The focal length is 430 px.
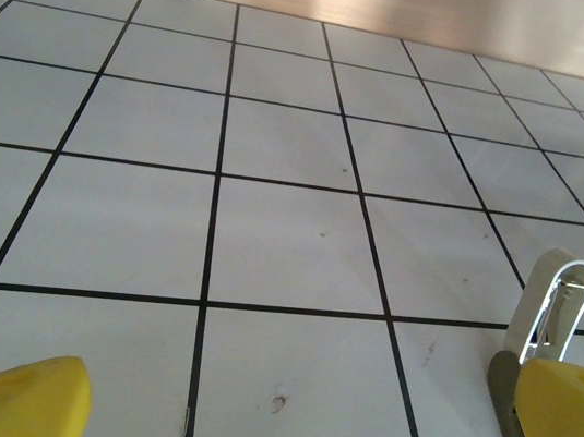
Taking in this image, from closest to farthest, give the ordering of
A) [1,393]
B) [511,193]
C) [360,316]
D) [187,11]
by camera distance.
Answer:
1. [1,393]
2. [360,316]
3. [511,193]
4. [187,11]

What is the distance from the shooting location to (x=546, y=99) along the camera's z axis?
501mm

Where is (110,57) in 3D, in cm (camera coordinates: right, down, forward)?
(-15.0, -13.4, 35.9)

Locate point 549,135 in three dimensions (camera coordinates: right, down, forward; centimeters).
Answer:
(26.4, -8.5, 43.6)

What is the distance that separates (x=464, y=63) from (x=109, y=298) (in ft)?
1.60

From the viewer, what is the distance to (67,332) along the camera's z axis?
192mm

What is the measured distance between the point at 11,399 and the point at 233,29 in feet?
1.43

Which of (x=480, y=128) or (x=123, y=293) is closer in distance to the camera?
(x=123, y=293)

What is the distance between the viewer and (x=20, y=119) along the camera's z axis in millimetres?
282

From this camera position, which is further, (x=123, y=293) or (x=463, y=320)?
(x=463, y=320)

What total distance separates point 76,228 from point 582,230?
357 millimetres

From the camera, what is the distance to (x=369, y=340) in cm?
22.2

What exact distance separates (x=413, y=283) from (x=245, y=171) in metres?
0.13

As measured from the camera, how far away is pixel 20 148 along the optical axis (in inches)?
10.39

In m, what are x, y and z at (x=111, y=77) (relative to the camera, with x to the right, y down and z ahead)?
(-0.141, -0.110, 0.338)

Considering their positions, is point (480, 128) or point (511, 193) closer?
point (511, 193)

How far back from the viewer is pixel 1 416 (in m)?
0.07

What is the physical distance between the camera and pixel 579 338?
254 mm

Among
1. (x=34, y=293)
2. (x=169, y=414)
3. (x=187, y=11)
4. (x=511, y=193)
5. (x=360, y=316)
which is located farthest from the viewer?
(x=187, y=11)

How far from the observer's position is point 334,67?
43.6 centimetres

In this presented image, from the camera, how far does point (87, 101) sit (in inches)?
12.30

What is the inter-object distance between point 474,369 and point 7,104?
13.11 inches

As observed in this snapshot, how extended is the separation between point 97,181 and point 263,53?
231mm
